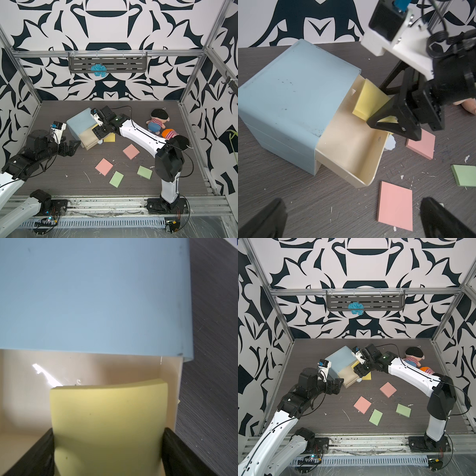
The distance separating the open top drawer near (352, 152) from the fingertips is 16.5 centimetres.
